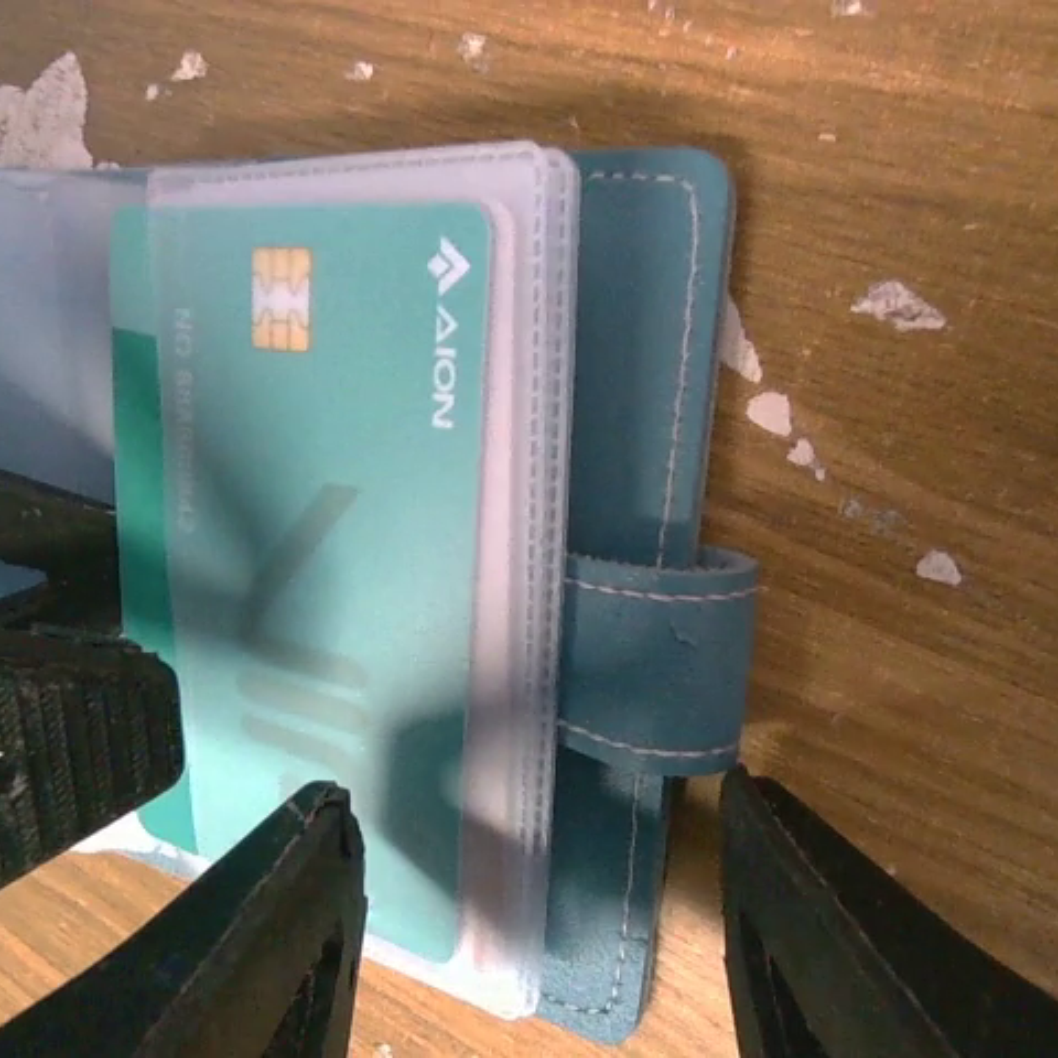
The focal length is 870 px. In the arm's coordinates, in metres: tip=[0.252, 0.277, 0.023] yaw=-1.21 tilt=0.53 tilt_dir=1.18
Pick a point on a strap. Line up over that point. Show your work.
Strap: pixel (657, 640)
Going straight down, the gripper lands at: (541, 828)
Error right in the image ≈ 0.014 m
Error up in the image ≈ 0.023 m
Image right, in the arm's axes = (cos(yaw), sin(yaw)) = (cos(-1.21), sin(-1.21)) = (0.353, -0.936)
Image up, in the arm's axes = (-sin(yaw), cos(yaw)) = (0.936, 0.353)
Move = error right × image right + error up × image up = 0.014 × (0.353, -0.936) + 0.023 × (0.936, 0.353) = (0.026, -0.005) m
New position = tip + move = (0.252, 0.277) + (0.026, -0.005) = (0.278, 0.272) m
Length of the move = √(0.026² + (-0.005)²) = 0.026 m
Lined up to begin with (within 0.02 m)? 0.026 ≥ 0.02, so no
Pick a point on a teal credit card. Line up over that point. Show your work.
Teal credit card: pixel (300, 342)
Going straight down, the gripper lands at: (541, 828)
Error right in the image ≈ -0.024 m
Error up in the image ≈ 0.053 m
Image right, in the arm's axes = (cos(yaw), sin(yaw)) = (cos(-1.21), sin(-1.21)) = (0.353, -0.936)
Image up, in the arm's axes = (-sin(yaw), cos(yaw)) = (0.936, 0.353)
Move = error right × image right + error up × image up = -0.024 × (0.353, -0.936) + 0.053 × (0.936, 0.353) = (0.041, 0.041) m
New position = tip + move = (0.252, 0.277) + (0.041, 0.041) = (0.293, 0.318) m
Length of the move = √(0.041² + 0.041²) = 0.058 m
Lined up to begin with (within 0.02 m)? 0.058 ≥ 0.02, so no
